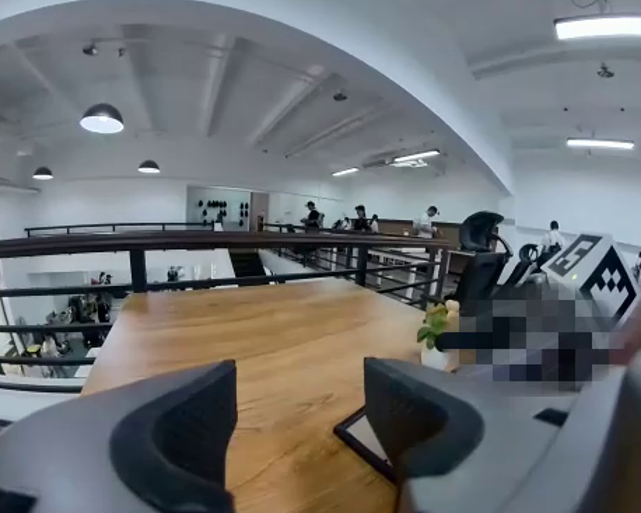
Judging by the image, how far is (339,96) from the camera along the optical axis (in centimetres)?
249.4

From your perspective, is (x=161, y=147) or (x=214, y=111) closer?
(x=214, y=111)

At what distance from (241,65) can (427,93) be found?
2732 millimetres

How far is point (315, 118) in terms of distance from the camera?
400.4cm

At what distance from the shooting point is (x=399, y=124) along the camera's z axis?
12.618 feet

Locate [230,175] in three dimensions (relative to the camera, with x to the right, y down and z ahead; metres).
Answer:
(-2.368, -2.163, 5.107)

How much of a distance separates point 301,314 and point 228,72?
3.890 meters

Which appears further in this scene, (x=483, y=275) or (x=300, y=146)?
(x=300, y=146)

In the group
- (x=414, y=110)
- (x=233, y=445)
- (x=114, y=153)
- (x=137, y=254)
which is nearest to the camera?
(x=233, y=445)

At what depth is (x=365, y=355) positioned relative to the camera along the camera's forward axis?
468 millimetres

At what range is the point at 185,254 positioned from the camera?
4.781 meters

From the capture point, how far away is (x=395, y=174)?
5540 millimetres

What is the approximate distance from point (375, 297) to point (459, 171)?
528.8cm

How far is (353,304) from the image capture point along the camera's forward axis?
78.8 centimetres

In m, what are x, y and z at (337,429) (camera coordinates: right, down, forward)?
(0.030, 0.247, 0.253)

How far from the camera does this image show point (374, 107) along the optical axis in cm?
339.1

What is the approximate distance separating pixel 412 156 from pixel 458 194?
144.4 centimetres

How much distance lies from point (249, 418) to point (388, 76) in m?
1.900

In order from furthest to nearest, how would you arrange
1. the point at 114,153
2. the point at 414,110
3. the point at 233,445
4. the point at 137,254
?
the point at 114,153 > the point at 414,110 > the point at 137,254 > the point at 233,445

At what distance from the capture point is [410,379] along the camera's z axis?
2.55 inches

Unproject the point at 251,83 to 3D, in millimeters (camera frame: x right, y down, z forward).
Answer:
(-1112, -2960, 2886)

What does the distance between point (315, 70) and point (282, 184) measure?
326.7 cm

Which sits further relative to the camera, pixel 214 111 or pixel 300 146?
pixel 300 146
